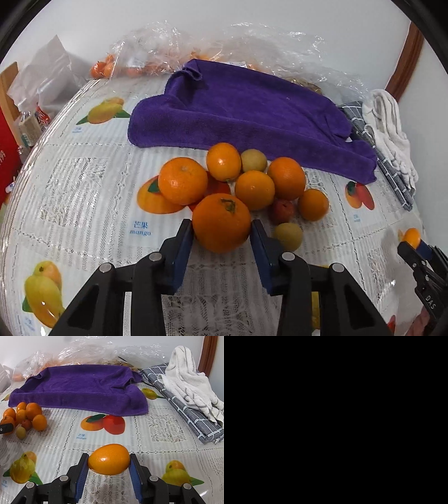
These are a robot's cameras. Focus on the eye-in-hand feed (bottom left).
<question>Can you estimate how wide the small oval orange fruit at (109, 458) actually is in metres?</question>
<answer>About 0.040 m, judging by the image.</answer>
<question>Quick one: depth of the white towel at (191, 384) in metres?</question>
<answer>It's about 0.229 m away.</answer>
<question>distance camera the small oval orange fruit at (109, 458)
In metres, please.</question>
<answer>Roughly 0.099 m from the viewpoint.</answer>
